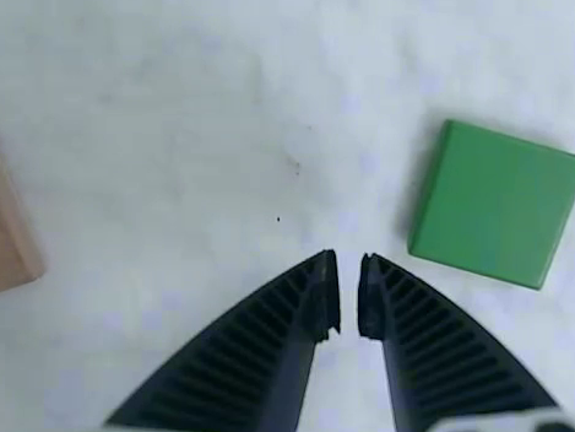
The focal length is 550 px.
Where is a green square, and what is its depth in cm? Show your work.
Pixel: (499, 205)
Opposite edges: (420, 183), (564, 225)
Span in pixels = √((564 - 420)² + (225 - 183)²) = 150 px
Real span ≈ 3.7 cm
Distance from the camera = focal length × real span / span in pixels = 550 × 3.7 / 150 = 13.6 cm
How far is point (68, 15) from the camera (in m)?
0.138
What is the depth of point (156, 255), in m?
0.149
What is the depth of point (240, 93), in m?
0.141
